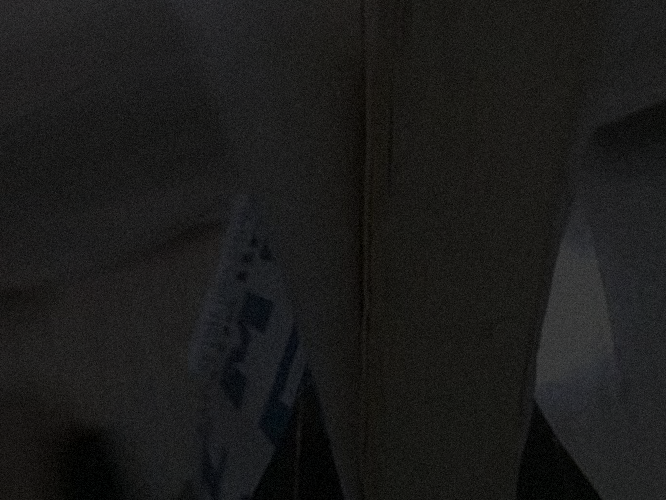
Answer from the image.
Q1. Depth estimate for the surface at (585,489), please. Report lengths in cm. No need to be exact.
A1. 7 cm

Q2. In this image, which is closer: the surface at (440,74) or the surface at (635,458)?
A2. the surface at (440,74)

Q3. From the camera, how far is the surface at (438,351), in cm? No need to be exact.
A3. 6 cm

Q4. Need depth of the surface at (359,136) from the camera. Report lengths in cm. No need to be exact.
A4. 6 cm

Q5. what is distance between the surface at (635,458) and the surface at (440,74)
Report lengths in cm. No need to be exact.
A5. 63 cm

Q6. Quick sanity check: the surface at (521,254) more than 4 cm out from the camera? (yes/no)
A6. yes

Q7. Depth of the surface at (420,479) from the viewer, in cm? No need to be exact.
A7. 6 cm

